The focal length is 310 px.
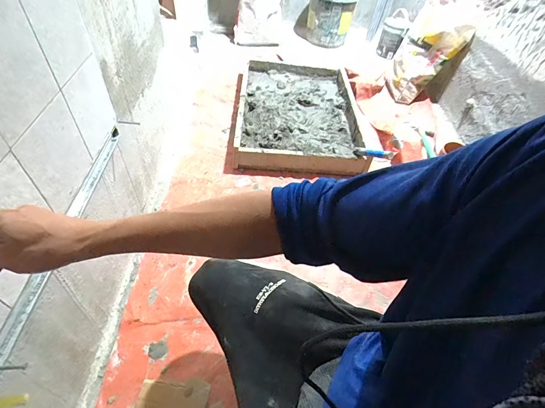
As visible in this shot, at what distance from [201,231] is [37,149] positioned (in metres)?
0.32

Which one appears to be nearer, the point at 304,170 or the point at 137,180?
the point at 137,180

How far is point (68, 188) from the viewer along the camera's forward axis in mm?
545

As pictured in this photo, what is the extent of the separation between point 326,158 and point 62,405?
101.0 cm

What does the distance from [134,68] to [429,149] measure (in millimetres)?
1185

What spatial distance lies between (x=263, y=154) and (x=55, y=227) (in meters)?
0.91

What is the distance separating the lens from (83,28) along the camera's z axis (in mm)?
585

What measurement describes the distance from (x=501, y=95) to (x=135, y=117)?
140.4cm

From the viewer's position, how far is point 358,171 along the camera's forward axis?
1219 mm

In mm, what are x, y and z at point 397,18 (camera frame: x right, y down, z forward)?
(803, -1190, 2007)

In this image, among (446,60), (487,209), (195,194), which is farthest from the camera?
(446,60)

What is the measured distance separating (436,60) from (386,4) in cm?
58.5

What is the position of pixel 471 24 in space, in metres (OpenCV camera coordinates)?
(0.920, -0.831, 1.448)

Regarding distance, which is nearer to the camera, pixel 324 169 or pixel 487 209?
pixel 487 209

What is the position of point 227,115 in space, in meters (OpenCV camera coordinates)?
(-0.209, -0.412, 1.453)

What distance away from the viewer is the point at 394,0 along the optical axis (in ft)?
6.52

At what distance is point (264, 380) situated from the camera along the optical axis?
49.7cm

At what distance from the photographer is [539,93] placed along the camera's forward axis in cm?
111.8

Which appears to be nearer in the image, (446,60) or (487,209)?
(487,209)

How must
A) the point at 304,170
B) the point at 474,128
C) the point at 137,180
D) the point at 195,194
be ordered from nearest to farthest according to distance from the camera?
the point at 137,180 → the point at 195,194 → the point at 304,170 → the point at 474,128

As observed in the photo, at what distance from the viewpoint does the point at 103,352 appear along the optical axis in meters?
0.74

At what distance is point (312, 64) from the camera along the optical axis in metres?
2.30

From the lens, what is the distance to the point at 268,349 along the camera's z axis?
0.52m
